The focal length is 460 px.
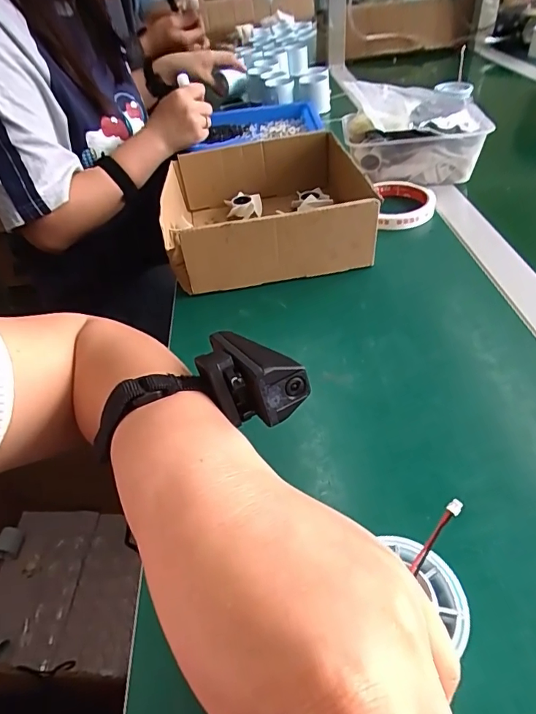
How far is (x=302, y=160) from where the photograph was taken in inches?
22.11

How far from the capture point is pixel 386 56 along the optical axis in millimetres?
1047

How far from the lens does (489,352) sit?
358 millimetres

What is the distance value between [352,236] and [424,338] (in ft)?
0.38

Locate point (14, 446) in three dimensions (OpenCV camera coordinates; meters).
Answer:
(-0.166, 0.059, 0.299)

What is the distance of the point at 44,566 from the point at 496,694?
1.04 meters

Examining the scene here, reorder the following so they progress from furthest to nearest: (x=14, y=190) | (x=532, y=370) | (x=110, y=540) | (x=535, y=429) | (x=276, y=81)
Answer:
(x=110, y=540) → (x=276, y=81) → (x=14, y=190) → (x=532, y=370) → (x=535, y=429)

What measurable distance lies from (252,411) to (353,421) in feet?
0.38

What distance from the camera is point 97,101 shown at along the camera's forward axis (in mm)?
617

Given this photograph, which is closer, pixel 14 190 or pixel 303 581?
pixel 303 581

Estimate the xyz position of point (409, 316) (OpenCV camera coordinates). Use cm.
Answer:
(12.3, -3.5, 39.7)

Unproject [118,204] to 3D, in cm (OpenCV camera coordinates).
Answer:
(-21.5, -22.0, 65.6)

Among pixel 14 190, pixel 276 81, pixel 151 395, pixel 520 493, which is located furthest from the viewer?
pixel 276 81

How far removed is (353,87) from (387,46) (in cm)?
64.4

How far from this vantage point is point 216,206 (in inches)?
22.73

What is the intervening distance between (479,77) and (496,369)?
101.2 cm

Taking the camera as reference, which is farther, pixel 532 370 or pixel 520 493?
pixel 532 370

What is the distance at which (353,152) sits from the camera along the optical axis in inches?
21.48

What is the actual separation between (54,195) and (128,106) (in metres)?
0.23

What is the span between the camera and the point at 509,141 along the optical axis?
158.0cm

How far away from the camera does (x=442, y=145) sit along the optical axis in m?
0.53

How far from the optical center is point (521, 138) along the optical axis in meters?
1.57

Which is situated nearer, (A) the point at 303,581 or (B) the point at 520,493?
(A) the point at 303,581
